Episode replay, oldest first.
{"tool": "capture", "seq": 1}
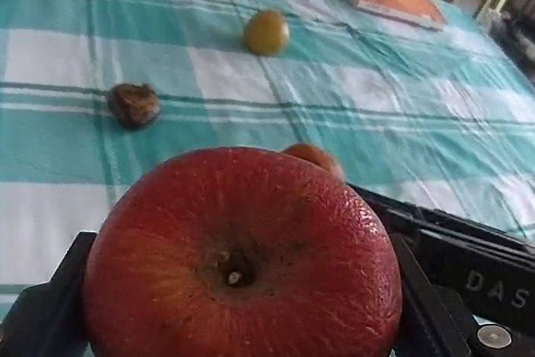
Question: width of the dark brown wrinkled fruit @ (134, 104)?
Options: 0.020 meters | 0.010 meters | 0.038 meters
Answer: 0.038 meters

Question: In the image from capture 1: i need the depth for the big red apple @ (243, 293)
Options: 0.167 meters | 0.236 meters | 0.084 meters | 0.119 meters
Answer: 0.084 meters

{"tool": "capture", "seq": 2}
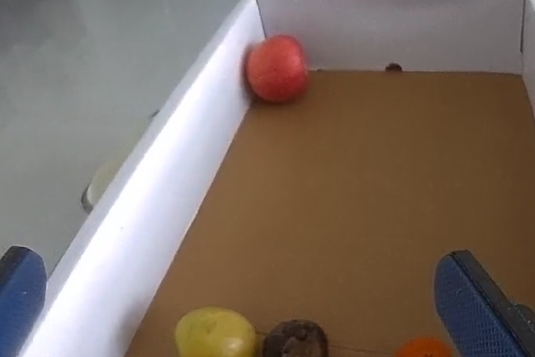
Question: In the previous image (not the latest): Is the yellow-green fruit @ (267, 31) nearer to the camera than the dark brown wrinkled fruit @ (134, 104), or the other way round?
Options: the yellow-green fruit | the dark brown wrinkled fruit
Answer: the dark brown wrinkled fruit

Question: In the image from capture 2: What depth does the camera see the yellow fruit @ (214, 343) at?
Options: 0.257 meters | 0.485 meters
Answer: 0.257 meters

